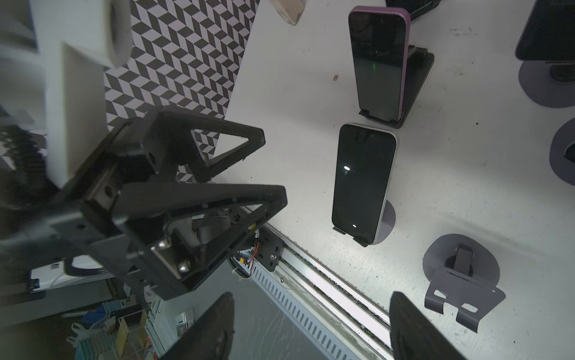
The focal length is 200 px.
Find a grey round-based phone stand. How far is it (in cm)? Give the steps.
Location: (390, 223)
Edge pixels: (380, 242), (392, 206)
Span in pixels = sqrt((392 - 380)**2 + (242 - 206)**2) = 38 px
Real span ~ 6.0 cm
Distance from the camera = focal length * real span / span in pixels = 200 * 6.0 / 38 = 31.6 cm
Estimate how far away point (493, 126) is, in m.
0.268
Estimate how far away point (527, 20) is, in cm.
25.7
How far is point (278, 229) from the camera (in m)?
0.448
